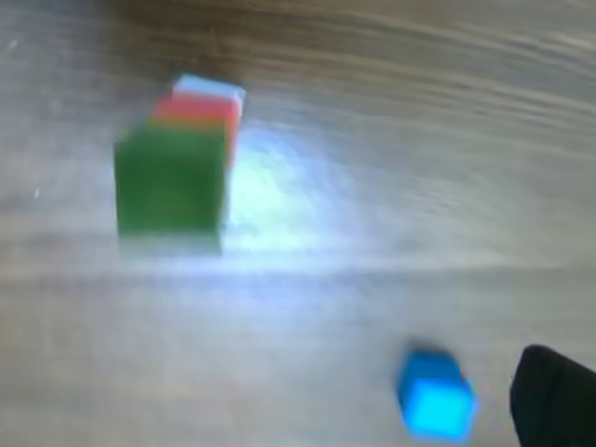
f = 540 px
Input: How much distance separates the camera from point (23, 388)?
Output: about 0.270 meters
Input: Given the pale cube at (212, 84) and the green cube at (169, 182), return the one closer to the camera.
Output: the green cube
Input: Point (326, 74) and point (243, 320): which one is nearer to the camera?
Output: point (326, 74)
